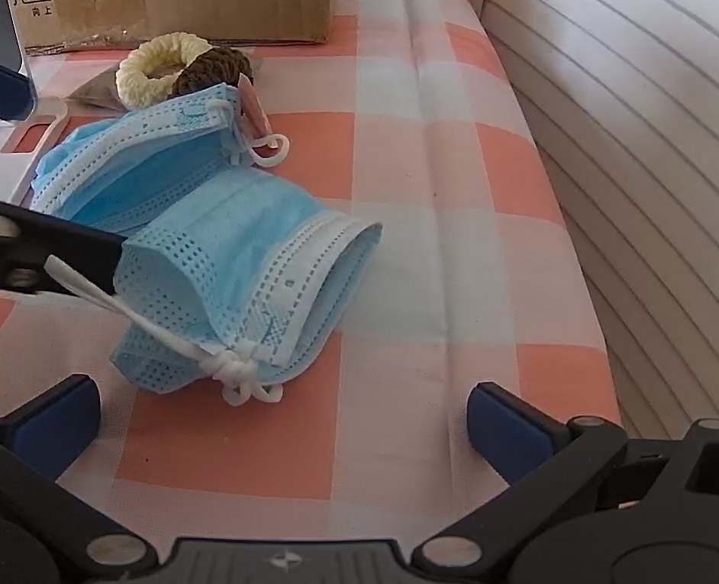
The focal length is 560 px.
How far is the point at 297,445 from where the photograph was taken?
143mm

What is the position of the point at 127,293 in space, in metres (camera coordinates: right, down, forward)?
(-0.053, 0.001, 0.122)

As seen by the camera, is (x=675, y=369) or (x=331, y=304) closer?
(x=331, y=304)

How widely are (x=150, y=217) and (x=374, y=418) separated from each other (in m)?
0.10

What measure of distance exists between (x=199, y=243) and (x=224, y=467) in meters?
0.06

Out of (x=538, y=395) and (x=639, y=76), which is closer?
(x=538, y=395)

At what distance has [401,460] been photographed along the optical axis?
143mm

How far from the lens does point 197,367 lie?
13.2 cm

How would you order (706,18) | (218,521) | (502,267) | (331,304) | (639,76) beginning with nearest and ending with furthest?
1. (218,521)
2. (331,304)
3. (502,267)
4. (706,18)
5. (639,76)

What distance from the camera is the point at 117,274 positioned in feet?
0.40

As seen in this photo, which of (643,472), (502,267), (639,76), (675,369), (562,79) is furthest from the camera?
(562,79)

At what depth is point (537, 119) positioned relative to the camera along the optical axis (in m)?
0.40

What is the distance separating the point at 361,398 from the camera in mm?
154

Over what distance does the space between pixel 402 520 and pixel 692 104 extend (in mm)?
268

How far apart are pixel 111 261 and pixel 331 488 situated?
3.00 inches

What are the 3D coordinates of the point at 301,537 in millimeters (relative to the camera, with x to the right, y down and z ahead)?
(-12, 59, 126)

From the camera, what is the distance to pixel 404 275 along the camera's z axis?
185 mm

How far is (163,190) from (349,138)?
0.09 metres

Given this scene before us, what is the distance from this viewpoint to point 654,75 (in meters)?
0.28

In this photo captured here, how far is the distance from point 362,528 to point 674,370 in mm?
284

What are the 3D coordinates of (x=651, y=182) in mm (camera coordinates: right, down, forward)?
(181, -63, 311)

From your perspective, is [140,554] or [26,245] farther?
[26,245]

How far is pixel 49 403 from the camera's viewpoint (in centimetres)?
10.2
